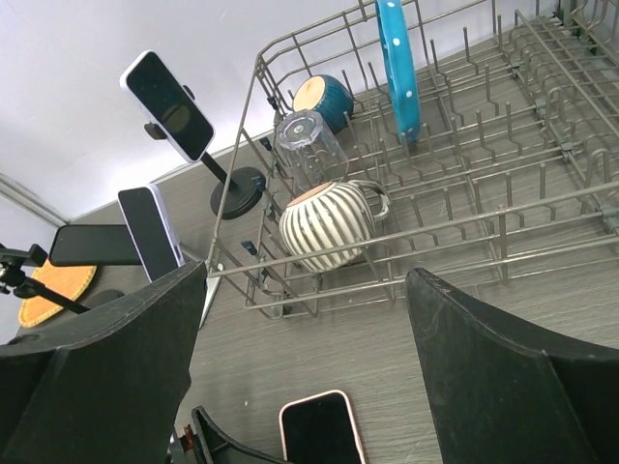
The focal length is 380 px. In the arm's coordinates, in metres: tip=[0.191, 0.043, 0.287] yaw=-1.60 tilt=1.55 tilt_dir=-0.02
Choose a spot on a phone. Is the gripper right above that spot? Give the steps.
Phone: pixel (316, 424)
Spot straight below the gripper: (446, 421)
Error right in the picture ≈ -0.128 m
Error up in the picture ≈ 0.006 m
Picture right, in the arm's axes = (cos(yaw), sin(yaw)) = (cos(-1.60), sin(-1.60)) = (-0.029, -1.000)
Picture up, in the arm's axes = (-sin(yaw), cos(yaw)) = (1.000, -0.029)
Move = error right · picture right + error up · picture up = -0.128 · (-0.029, -1.000) + 0.006 · (1.000, -0.029) = (0.010, 0.128) m
Goal = tip + move = (0.191, 0.043) + (0.010, 0.128) = (0.201, 0.171) m
Distance to move = √(0.010² + 0.128²) = 0.128 m
Lined up (within 0.02 m)? 0.128 ≥ 0.02, so no
